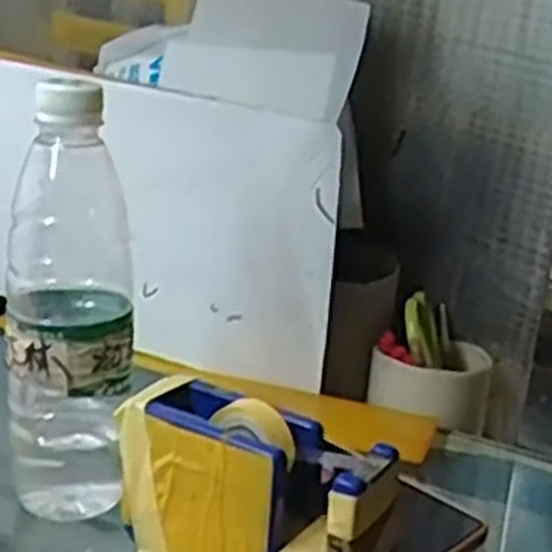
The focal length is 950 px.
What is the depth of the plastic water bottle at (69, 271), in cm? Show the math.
Opposite edges: (69, 79), (69, 522)
Actual size ~ 23.3 cm
Apparent size = 522 - 79 = 443 px
Distance from the camera = focal length * actual size / apparent size = 950 * 23.3 / 443 = 50.0 cm
